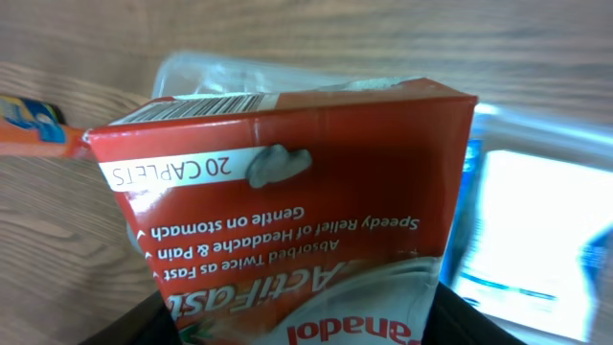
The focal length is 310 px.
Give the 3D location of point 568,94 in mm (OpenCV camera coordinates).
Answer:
(201, -58, 234)

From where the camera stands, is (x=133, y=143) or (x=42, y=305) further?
(x=42, y=305)

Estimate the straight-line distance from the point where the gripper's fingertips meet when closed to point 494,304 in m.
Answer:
0.18

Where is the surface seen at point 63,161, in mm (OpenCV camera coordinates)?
(-265, -11, 340)

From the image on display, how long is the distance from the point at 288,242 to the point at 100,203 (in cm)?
34.5

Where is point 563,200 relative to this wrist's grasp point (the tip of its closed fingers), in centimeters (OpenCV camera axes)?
(16.5, -1.6, 10.0)

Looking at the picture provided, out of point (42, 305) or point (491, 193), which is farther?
point (42, 305)

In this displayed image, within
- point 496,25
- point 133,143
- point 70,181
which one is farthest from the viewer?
point 70,181

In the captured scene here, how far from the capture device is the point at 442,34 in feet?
0.83

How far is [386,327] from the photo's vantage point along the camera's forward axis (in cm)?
6.9

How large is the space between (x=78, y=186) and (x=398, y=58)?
0.35 metres

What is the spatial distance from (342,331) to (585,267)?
21.4 cm

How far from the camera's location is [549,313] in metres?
0.20

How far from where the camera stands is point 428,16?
0.837ft

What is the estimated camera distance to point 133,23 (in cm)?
31.8

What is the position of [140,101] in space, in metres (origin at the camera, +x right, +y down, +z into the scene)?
(-0.167, -0.072, 0.316)

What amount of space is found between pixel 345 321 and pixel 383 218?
2.6cm

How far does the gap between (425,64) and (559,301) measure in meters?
0.19

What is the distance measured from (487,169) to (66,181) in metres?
0.41

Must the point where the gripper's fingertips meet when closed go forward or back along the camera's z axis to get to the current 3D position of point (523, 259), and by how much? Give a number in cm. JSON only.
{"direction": "forward", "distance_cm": 10.6}

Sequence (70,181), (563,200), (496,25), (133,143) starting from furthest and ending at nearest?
(70,181)
(496,25)
(563,200)
(133,143)

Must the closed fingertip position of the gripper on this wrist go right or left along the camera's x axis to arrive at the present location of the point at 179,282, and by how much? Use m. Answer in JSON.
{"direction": "left", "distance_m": 0.024}

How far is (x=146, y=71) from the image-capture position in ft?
1.03

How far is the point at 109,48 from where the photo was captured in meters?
0.33

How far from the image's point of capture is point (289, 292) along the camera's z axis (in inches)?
2.54

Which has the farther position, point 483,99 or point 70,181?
point 70,181

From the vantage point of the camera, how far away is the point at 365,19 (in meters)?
0.27
